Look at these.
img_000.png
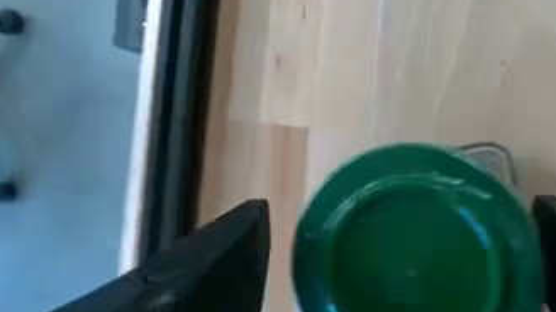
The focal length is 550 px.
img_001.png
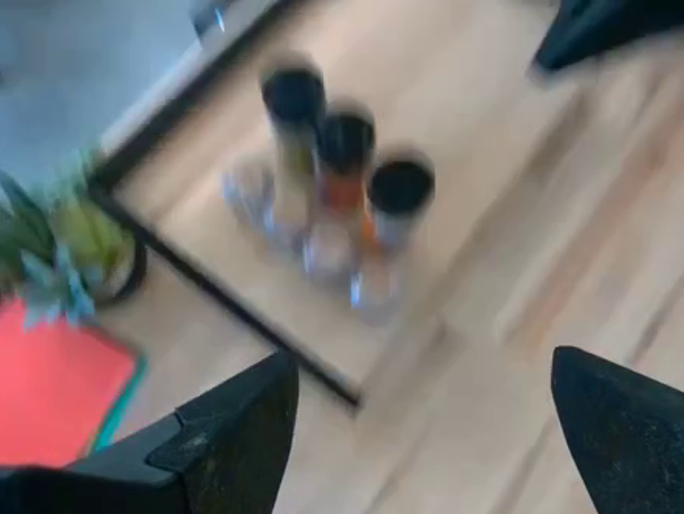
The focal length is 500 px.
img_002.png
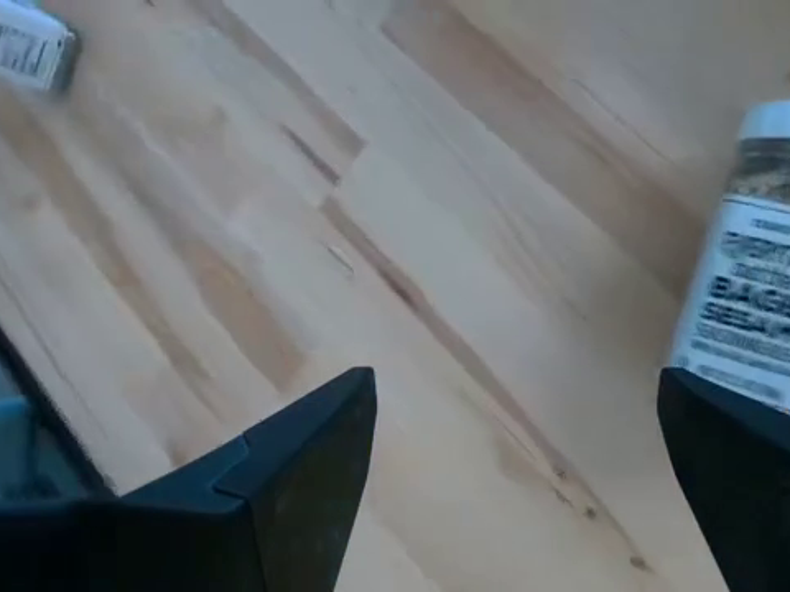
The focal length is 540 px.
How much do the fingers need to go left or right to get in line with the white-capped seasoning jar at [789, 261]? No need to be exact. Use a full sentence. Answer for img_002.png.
The off-center distance of the white-capped seasoning jar at [789, 261] from the gripper centerline is 9 cm right.

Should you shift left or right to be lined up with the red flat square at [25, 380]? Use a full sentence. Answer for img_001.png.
To reach the red flat square at [25, 380], the hand has to go left.

